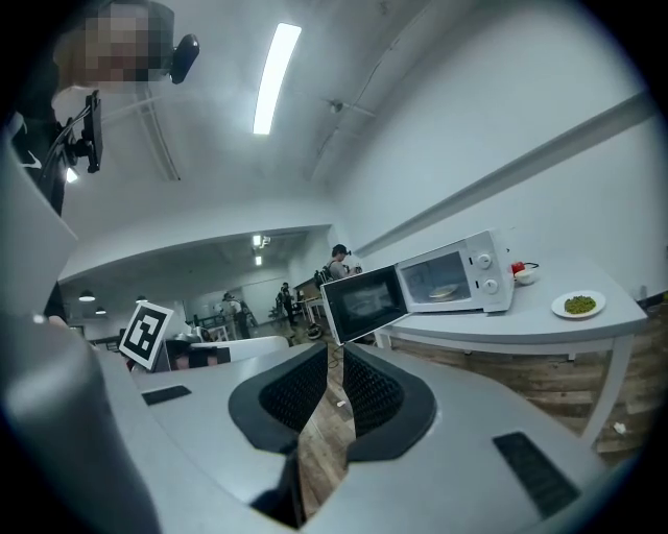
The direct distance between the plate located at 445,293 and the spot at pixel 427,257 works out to 0.17 metres.
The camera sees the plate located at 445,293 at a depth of 0.55 metres.
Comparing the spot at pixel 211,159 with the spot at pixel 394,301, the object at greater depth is the spot at pixel 211,159.
